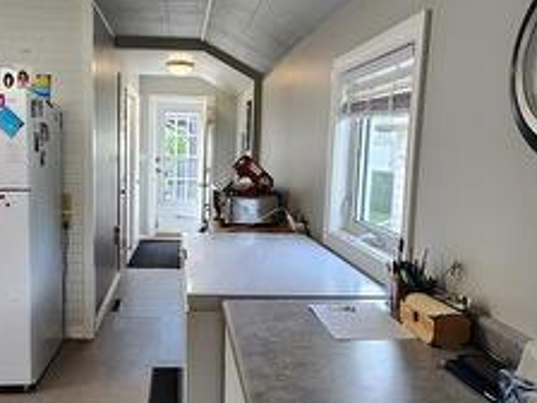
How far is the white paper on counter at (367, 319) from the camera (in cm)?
157.0
